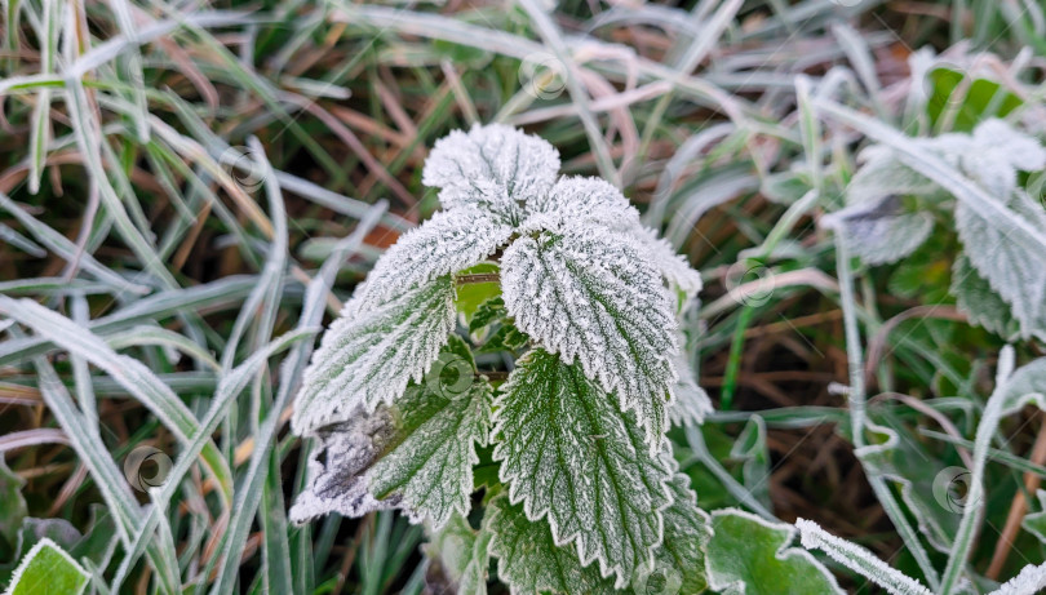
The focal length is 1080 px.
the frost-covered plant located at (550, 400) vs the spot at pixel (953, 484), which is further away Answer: spot at pixel (953, 484)
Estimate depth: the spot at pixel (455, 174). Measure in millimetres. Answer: 283
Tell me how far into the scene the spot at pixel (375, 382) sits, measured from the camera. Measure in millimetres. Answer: 261
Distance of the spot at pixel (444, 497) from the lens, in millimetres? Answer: 263
